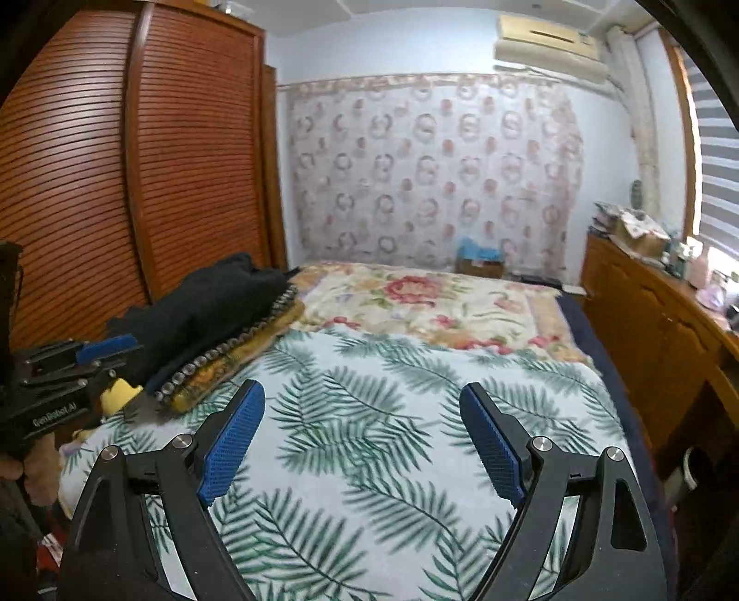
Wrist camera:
What's the camera's distance to pixel (353, 148)?
A. 4.1 m B. 1.9 m
Answer: B
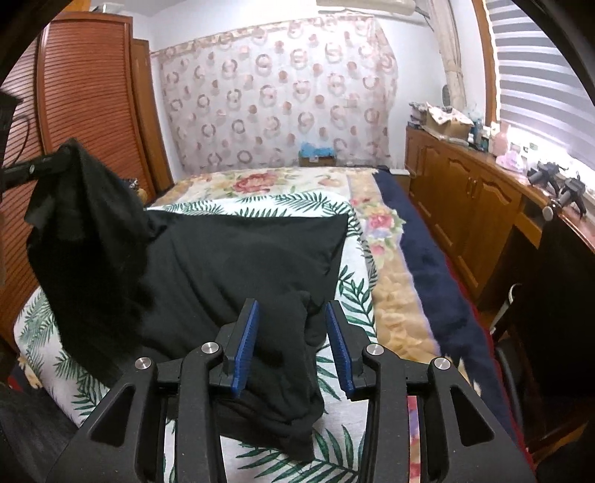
What's the camera's distance to pixel (203, 156)?
A. 0.5 m B. 2.1 m C. 1.0 m
Answer: B
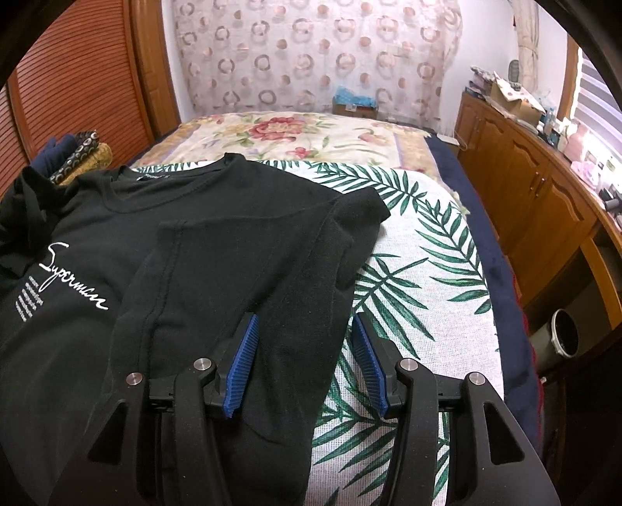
What's the camera's distance to pixel (400, 100)?
A. 0.4 m B. 0.8 m C. 1.4 m D. 0.2 m
Answer: C
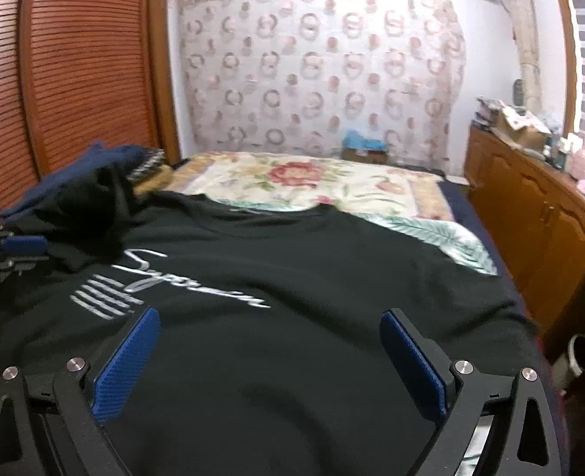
What's the camera's distance to pixel (468, 88)?
A. 2.6 m B. 1.5 m C. 0.9 m D. 4.6 m
Answer: B
